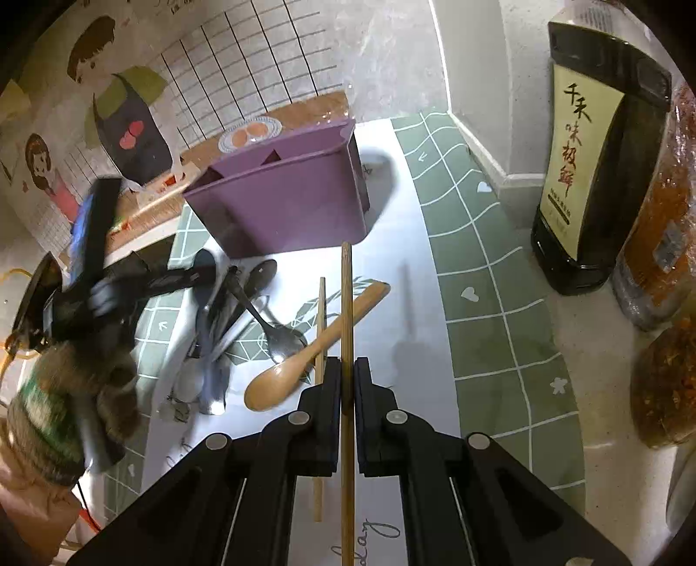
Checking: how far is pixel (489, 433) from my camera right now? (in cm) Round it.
14
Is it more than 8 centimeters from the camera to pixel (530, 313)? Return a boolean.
True
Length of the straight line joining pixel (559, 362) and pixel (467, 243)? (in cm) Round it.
13
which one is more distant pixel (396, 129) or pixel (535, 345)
pixel (396, 129)
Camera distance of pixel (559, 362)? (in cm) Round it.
14
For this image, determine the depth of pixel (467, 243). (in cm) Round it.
23
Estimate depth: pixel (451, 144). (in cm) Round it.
26
